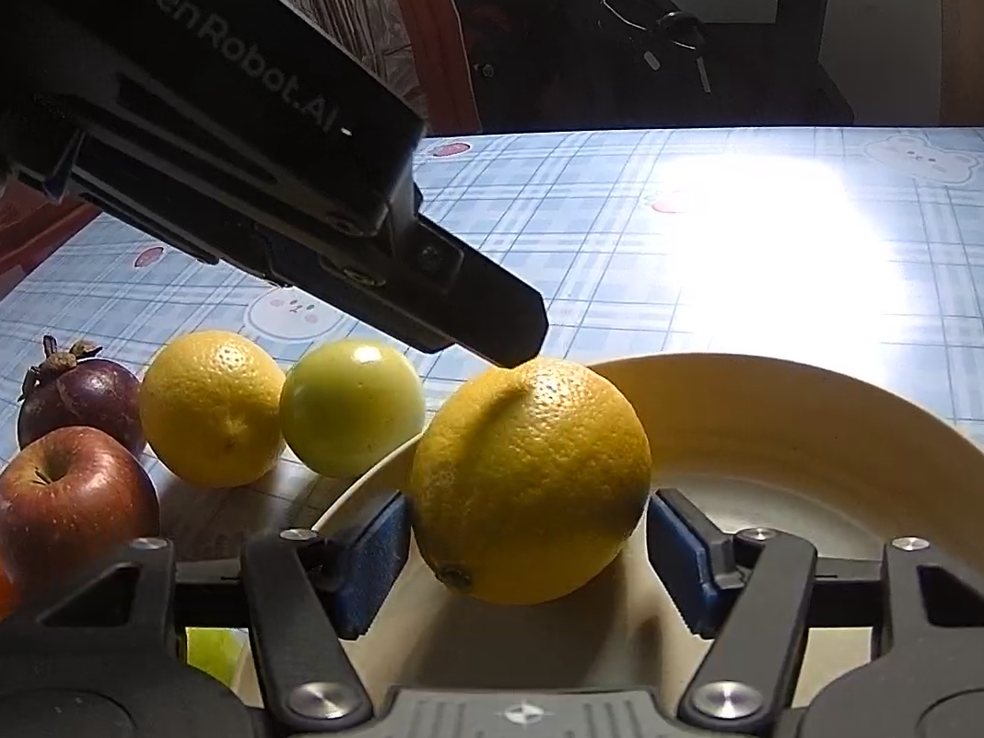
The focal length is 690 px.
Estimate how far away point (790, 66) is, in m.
0.815
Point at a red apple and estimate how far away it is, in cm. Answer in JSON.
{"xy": [67, 498], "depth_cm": 17.1}
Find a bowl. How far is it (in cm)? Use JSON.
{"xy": [850, 433], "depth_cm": 17.0}
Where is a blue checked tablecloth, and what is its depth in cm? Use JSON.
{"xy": [897, 276], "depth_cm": 24.2}
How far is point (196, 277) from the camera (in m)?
0.377
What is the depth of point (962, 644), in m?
0.058
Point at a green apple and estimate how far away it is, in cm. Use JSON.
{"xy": [348, 407], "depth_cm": 20.6}
